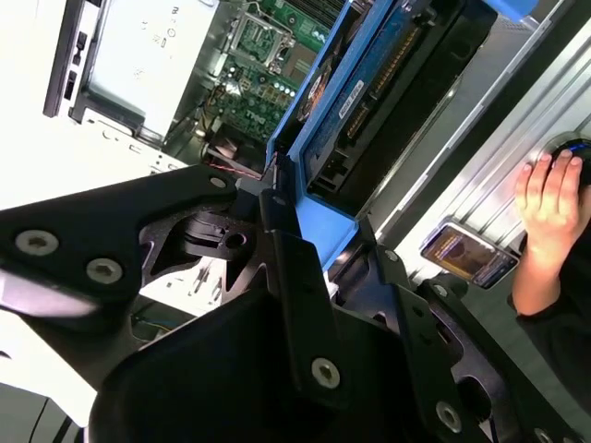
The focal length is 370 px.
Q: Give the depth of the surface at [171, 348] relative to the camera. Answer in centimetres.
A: Roughly 6.3 cm from the viewpoint.
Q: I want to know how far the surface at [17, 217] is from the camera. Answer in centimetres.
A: Somewhere near 6.6 cm.
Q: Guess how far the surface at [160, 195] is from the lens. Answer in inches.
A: Close to 3.6 in.
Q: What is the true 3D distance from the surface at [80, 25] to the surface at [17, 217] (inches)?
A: Best guess: 11.6 in.
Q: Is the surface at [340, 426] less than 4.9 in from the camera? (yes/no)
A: Yes.
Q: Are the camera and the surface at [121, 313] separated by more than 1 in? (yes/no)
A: Yes.
